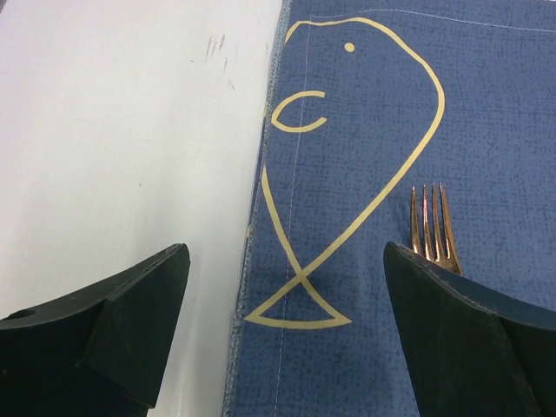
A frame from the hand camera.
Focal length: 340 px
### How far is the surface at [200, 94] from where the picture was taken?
22 cm

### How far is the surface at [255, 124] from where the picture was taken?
21 cm

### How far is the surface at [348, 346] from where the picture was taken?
16 cm

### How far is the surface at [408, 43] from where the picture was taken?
23 cm

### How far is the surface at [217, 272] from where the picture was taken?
17 cm

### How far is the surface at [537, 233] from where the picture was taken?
18 cm

